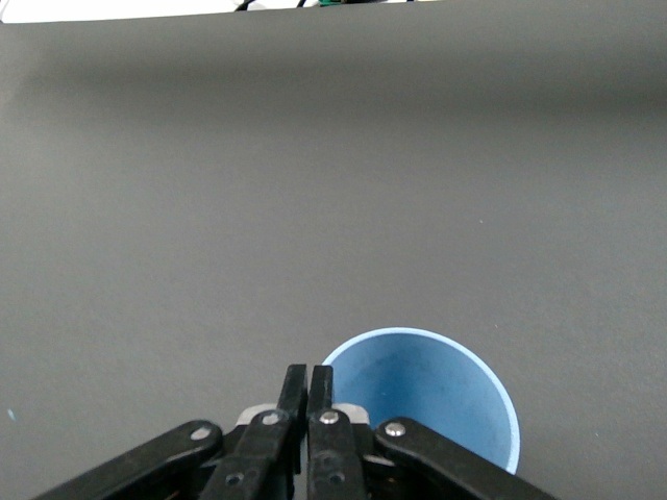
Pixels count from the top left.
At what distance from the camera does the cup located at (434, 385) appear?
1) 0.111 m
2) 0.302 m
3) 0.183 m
3) 0.183 m
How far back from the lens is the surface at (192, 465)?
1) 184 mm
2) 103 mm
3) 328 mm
2) 103 mm
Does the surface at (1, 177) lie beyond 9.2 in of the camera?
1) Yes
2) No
1) Yes
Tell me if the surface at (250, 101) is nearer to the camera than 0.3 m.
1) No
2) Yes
1) No
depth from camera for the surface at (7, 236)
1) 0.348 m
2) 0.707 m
1) 0.348 m
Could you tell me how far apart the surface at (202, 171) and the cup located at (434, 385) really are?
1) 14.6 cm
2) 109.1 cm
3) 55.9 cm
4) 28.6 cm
4) 28.6 cm
